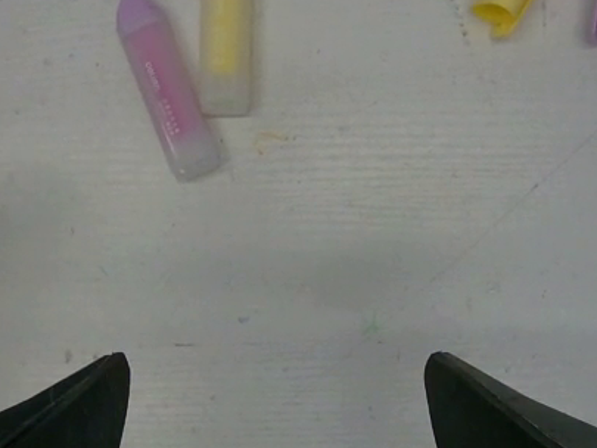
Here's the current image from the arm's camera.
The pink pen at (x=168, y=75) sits 27.3 cm from the camera.
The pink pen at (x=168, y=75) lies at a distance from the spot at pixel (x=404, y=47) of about 11.0 cm.
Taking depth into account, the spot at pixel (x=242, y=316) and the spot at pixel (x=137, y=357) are 5.8 cm apart.
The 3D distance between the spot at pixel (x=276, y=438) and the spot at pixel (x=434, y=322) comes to 9.6 cm.
